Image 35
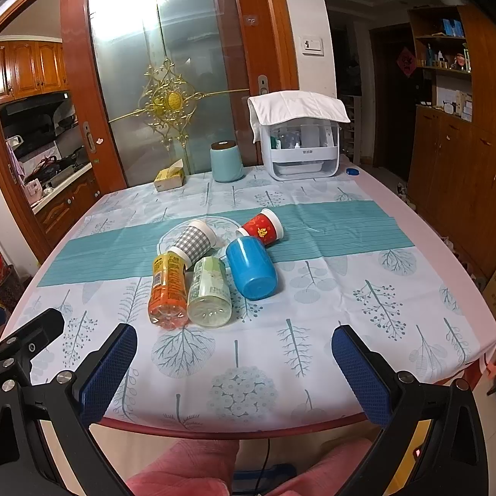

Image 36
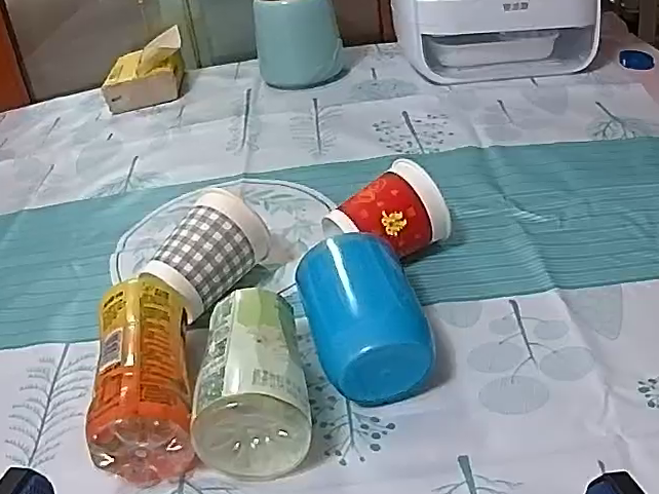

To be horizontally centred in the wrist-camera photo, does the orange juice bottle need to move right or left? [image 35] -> right
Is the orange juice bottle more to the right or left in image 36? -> left
